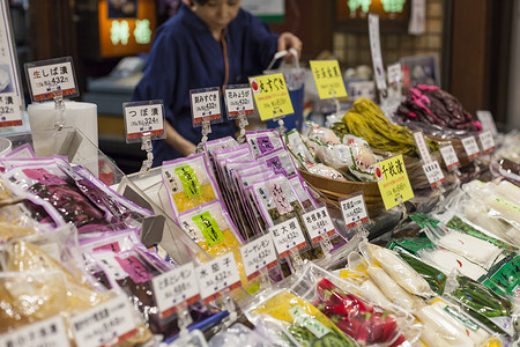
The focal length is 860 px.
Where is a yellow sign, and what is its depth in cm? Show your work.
Position in the image: (393, 182)
Edge pixels: (388, 159), (396, 205)
Span in the image = √((396 - 388)² + (205 - 159)²) = 47 px
Actual span ≈ 13.2 cm
Depth = focal length · actual span / span in the image = 860 · 13.2 / 47 = 241.5 cm
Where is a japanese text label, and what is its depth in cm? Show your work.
Position in the image: (270, 96)
Edge pixels: (260, 76), (281, 116)
Span in the image = √((281 - 260)² + (116 - 76)²) = 45 px
Actual span ≈ 12.5 cm
Depth = focal length · actual span / span in the image = 860 · 12.5 / 45 = 238.9 cm
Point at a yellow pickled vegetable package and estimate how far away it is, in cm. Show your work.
Position in the image: (188, 183)
Edge pixels: (182, 159), (195, 207)
Span in the image = √((195 - 182)² + (207 - 159)²) = 50 px
Actual span ≈ 12.2 cm
Depth = focal length · actual span / span in the image = 860 · 12.2 / 50 = 209.8 cm
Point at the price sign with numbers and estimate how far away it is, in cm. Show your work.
Position in the image: (176, 288)
Edge pixels: (157, 308), (194, 267)
Span in the image = √((194 - 157)² + (308 - 267)²) = 55 px
Actual span ≈ 11.1 cm
Depth = focal length · actual span / span in the image = 860 · 11.1 / 55 = 173.6 cm
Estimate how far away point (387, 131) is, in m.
2.690
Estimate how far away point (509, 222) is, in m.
2.460
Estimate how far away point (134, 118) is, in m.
2.084
